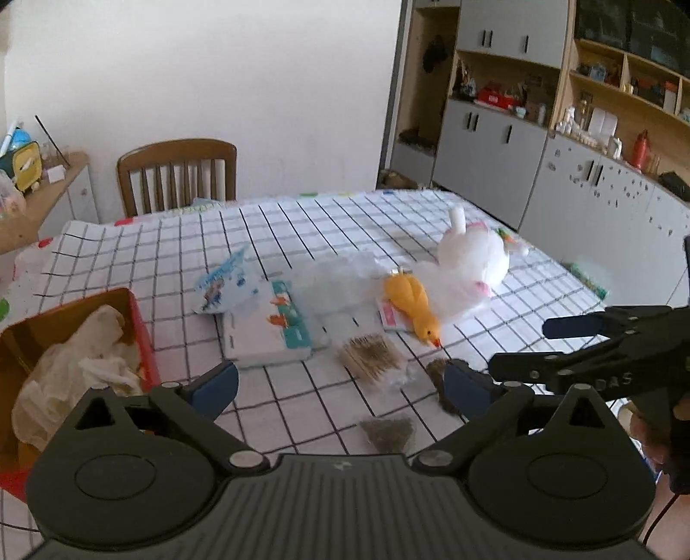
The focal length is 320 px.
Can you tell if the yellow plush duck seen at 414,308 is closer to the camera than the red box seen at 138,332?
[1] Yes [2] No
[2] No
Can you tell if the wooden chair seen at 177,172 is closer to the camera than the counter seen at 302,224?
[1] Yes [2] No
[2] No
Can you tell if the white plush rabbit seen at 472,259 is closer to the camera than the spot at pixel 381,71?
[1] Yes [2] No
[1] Yes
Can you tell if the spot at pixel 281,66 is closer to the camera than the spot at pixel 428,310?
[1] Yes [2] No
[2] No
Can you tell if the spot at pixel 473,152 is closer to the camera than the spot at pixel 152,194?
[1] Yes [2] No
[2] No
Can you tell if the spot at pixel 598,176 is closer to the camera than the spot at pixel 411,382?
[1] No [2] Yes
[1] No
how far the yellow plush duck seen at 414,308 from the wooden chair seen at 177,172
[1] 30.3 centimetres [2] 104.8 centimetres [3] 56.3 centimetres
[2] 104.8 centimetres
